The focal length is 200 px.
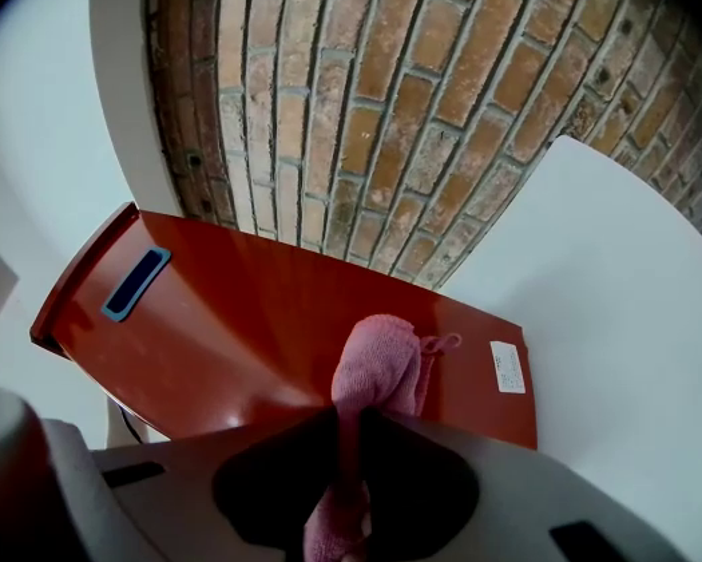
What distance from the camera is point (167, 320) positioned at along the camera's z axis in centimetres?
11.6

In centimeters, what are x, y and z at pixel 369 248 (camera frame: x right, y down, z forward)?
(4.3, -7.5, 46.2)

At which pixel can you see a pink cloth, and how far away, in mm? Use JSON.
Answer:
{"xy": [375, 371], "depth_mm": 98}

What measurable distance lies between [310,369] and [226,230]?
0.17 meters

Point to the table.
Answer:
[651,289]

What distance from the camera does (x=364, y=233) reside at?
43.6 centimetres

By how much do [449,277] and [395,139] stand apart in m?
0.32

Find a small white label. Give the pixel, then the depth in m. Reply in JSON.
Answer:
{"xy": [507, 365], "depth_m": 0.153}

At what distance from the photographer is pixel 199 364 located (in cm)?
10.4

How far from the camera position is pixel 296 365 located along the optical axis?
119mm

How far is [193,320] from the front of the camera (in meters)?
0.12

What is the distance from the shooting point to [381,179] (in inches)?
13.54

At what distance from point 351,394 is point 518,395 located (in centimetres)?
16.6

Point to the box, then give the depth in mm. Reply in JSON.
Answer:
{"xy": [262, 332], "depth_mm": 129}

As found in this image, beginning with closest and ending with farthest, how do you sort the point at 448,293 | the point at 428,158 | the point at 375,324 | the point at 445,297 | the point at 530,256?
the point at 375,324, the point at 445,297, the point at 530,256, the point at 428,158, the point at 448,293

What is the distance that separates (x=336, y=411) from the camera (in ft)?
0.30

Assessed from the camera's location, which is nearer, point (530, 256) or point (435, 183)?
point (530, 256)

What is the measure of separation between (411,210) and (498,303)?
0.23 meters

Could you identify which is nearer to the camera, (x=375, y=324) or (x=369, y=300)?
(x=375, y=324)

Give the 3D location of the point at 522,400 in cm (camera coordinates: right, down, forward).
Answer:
(16.1, 10.5, 13.2)

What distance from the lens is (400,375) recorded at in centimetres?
10.0
